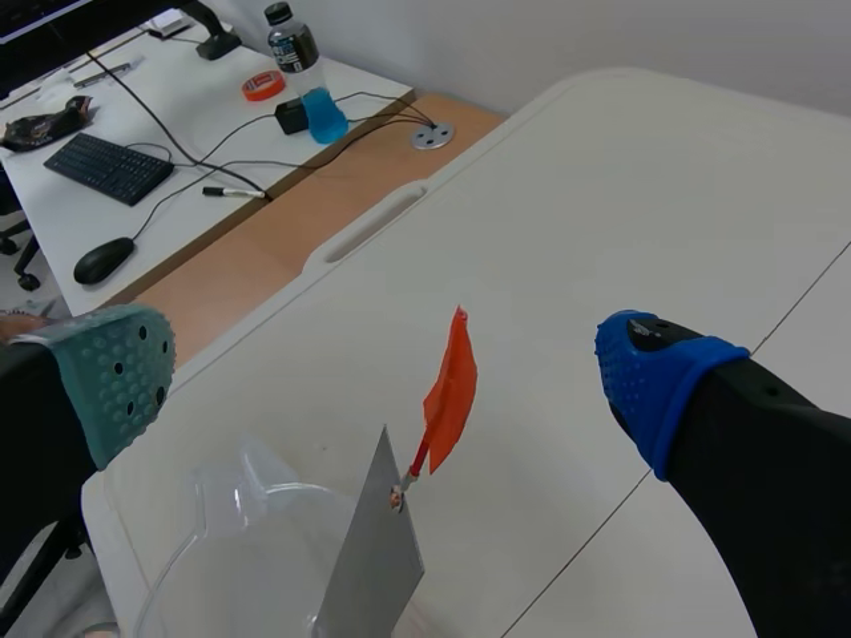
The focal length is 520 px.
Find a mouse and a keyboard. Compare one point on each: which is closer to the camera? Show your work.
Mouse: at (101, 259), depth ≈ 82.3 cm
Keyboard: at (122, 173), depth ≈ 100.4 cm
Comparison: 82.3 < 100.4
Answer: mouse
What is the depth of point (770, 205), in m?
0.333
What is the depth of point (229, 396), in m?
0.343
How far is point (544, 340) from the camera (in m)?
0.314
